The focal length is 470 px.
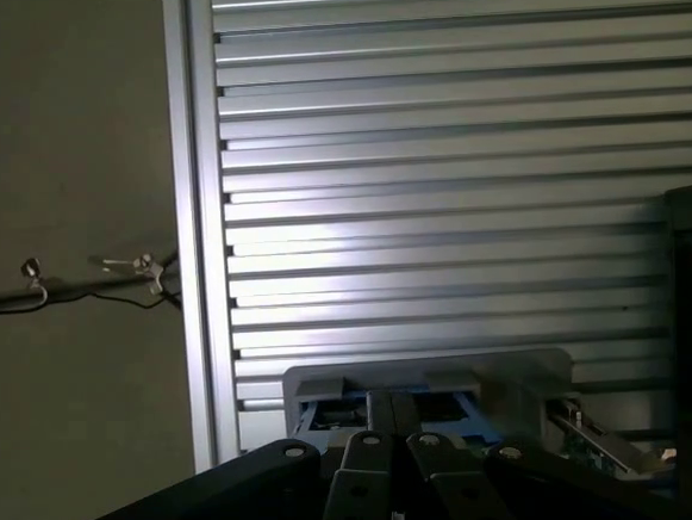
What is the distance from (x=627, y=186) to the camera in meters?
0.350

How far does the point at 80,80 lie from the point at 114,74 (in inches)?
3.82

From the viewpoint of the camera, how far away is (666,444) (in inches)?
13.76

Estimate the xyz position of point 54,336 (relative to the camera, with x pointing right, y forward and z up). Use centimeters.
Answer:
(-78.3, 125.3, -20.7)

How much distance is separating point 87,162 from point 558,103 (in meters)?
1.242

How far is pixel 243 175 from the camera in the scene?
14.24 inches

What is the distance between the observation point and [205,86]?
0.362 metres

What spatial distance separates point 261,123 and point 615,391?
0.341 m

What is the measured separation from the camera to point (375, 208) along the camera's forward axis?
0.358m

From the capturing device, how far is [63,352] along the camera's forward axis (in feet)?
4.106

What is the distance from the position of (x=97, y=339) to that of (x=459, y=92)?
1208 mm

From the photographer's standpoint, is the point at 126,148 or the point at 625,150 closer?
the point at 625,150

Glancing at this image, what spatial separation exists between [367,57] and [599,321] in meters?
0.267

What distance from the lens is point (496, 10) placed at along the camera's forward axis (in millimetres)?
353

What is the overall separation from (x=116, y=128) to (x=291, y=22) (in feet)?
3.478

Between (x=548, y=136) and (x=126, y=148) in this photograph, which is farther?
(x=126, y=148)

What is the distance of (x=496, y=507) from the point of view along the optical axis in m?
0.078

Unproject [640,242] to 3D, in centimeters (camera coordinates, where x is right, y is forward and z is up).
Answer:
(22.3, 35.0, 1.3)

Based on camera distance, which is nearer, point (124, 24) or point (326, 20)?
point (326, 20)

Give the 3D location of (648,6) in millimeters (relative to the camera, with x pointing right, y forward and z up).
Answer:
(226, 348, 189)

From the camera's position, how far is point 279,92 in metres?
0.361
